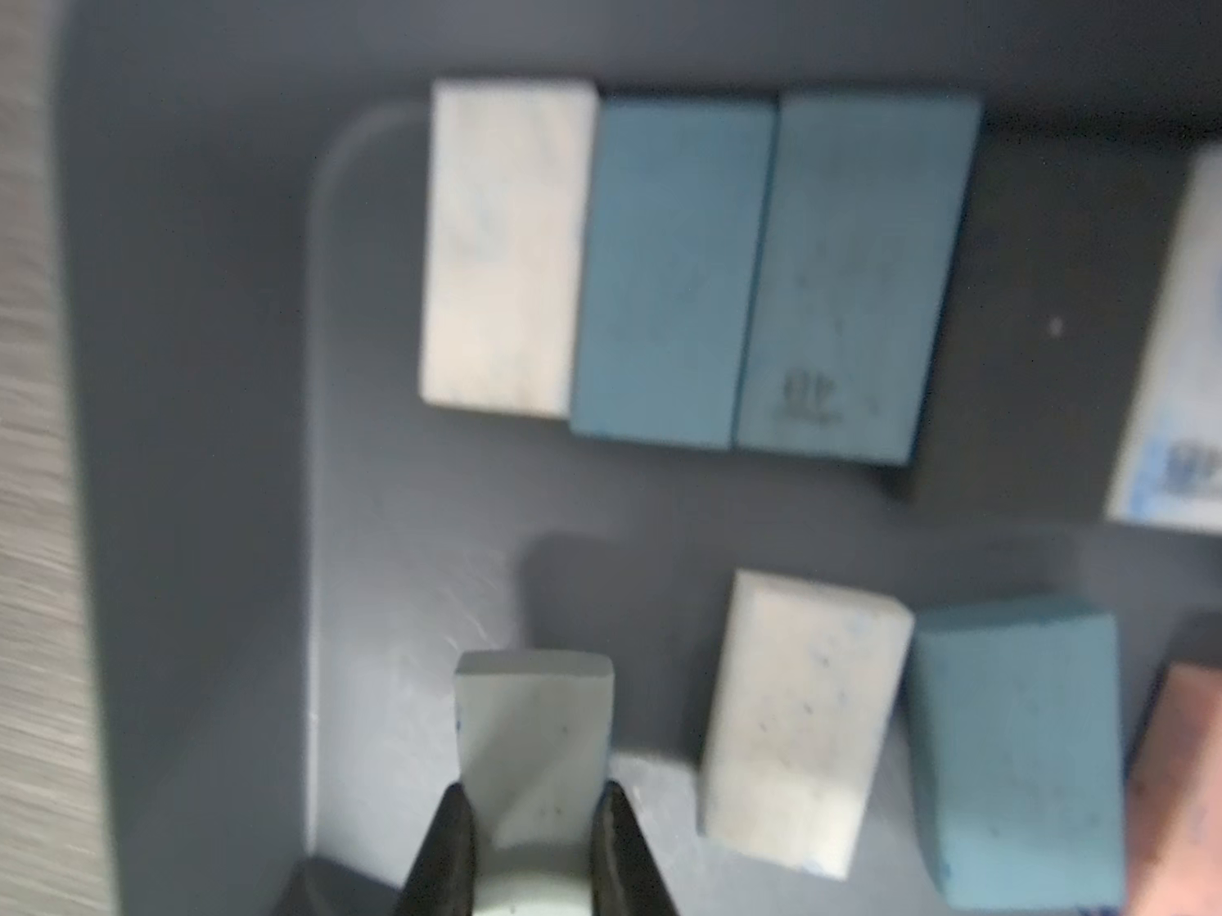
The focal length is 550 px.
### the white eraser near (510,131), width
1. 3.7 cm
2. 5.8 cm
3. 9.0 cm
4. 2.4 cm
4.

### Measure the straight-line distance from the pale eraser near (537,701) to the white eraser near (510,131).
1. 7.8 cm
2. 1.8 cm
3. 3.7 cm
1.

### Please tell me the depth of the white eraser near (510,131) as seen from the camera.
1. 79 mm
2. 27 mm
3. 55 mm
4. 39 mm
1.

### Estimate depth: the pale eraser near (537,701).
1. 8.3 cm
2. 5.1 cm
1.

